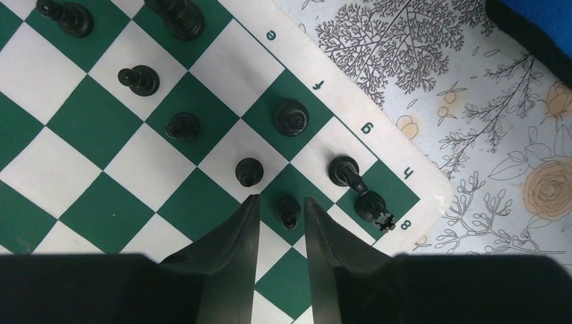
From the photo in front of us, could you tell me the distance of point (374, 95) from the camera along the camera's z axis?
0.540ft

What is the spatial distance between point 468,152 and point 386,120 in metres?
0.06

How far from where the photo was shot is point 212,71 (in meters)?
0.15

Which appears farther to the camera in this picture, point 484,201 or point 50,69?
point 484,201

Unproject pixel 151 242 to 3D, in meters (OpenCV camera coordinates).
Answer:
(-0.081, 0.046, 0.171)

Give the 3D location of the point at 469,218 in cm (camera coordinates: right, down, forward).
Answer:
(11.6, 3.4, 18.4)

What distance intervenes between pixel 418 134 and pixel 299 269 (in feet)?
0.36

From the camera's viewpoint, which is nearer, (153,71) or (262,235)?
(153,71)

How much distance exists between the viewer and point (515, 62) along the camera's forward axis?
0.17 meters

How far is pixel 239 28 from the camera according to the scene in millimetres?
152

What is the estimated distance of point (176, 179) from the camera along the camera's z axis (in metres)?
0.17

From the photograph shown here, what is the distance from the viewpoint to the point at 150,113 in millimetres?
157

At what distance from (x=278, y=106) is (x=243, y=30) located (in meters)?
0.04

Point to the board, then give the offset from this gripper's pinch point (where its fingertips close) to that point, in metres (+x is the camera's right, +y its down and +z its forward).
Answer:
(88, 121), offset (-0.106, -0.042, 0.006)

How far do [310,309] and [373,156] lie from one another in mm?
106

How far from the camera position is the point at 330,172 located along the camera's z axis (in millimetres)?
167

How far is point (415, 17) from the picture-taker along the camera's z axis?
6.20 inches

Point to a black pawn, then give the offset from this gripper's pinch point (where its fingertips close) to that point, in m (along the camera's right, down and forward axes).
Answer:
[287, 211], offset (0.002, 0.008, 0.017)
